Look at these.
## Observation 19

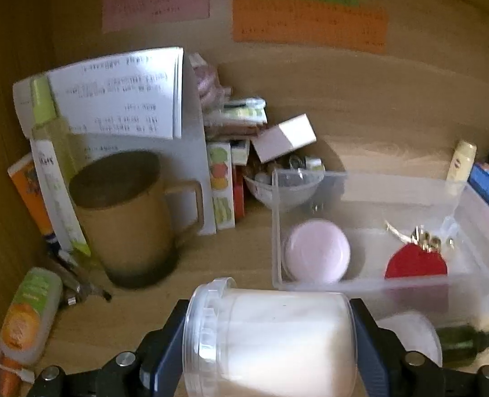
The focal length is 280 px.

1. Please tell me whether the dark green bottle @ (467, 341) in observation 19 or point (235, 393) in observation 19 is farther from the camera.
the dark green bottle @ (467, 341) in observation 19
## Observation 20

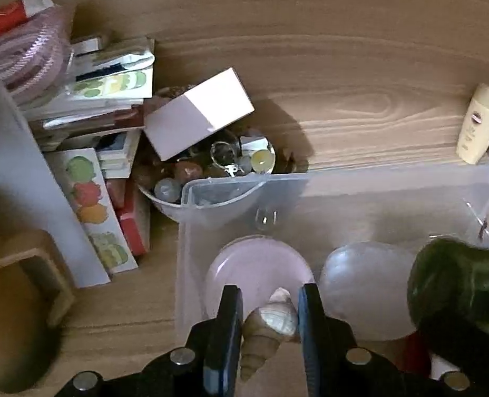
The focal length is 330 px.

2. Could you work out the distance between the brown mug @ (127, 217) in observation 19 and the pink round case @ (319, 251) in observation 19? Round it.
16 cm
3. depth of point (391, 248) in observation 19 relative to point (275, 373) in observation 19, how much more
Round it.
21 cm
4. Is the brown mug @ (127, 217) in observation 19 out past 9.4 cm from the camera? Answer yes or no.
yes
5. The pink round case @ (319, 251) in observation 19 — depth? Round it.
22 cm
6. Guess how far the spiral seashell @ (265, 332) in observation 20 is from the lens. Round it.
11 cm
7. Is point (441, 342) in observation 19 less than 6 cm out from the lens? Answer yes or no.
no
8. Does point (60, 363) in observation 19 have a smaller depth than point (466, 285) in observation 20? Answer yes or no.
no
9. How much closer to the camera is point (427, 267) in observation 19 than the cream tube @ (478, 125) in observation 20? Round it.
7 cm
